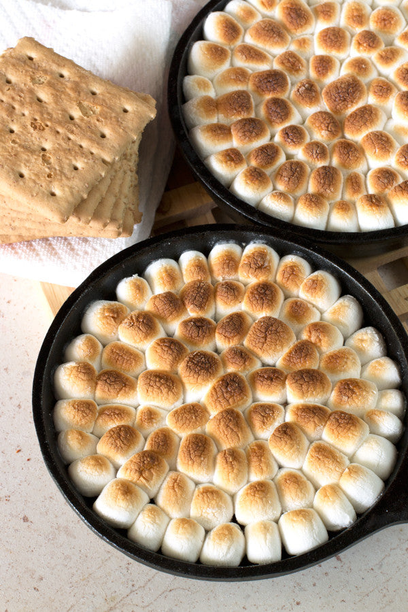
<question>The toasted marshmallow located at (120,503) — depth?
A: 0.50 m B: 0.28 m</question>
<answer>A: 0.50 m</answer>
